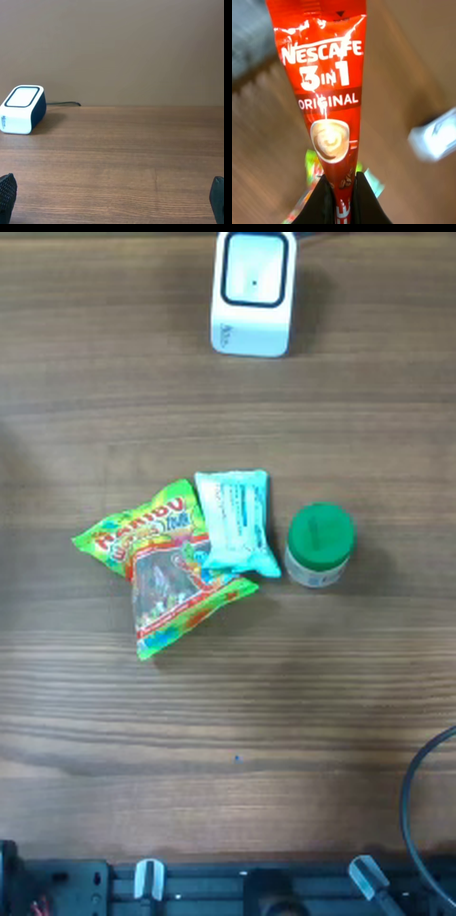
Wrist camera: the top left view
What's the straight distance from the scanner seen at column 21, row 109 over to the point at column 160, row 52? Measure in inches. around 15.6 in
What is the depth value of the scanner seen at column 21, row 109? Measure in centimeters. around 48.3 cm
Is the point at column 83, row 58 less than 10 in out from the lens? no
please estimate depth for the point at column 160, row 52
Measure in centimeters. around 56.5 cm
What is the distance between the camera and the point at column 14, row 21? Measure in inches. around 21.5 in
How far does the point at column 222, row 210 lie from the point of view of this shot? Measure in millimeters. around 84 mm
